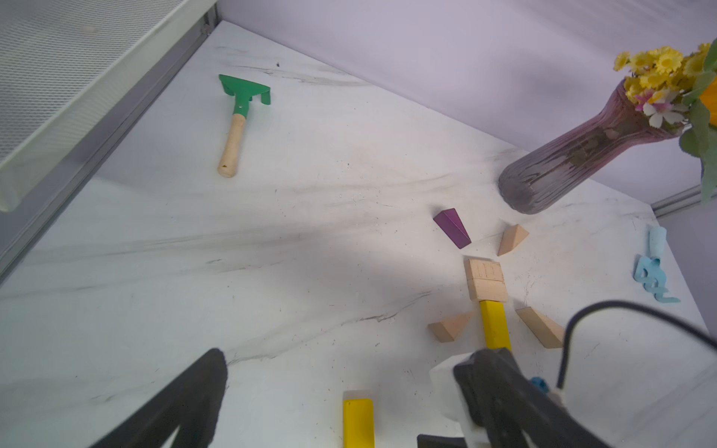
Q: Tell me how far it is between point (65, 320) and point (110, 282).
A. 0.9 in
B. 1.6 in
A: B
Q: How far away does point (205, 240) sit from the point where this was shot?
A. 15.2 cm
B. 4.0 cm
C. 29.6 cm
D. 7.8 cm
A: C
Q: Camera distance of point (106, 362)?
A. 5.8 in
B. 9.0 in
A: B
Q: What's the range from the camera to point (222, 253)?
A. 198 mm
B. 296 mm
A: B
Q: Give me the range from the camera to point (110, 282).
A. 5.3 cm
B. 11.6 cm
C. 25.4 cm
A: C
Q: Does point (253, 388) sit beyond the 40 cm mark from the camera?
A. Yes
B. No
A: B
